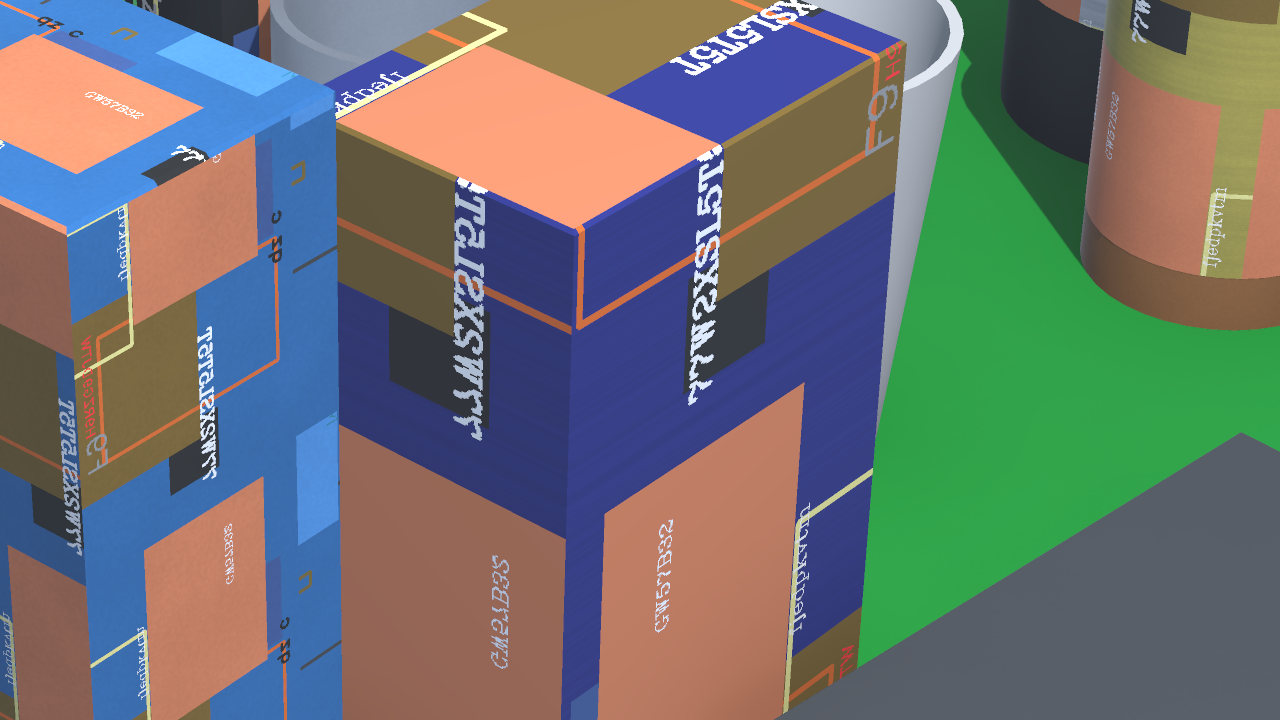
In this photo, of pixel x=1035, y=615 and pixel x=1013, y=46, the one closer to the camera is pixel x=1035, y=615.
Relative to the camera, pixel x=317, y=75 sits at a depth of 84.5 cm.
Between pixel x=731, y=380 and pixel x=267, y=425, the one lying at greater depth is pixel x=731, y=380.
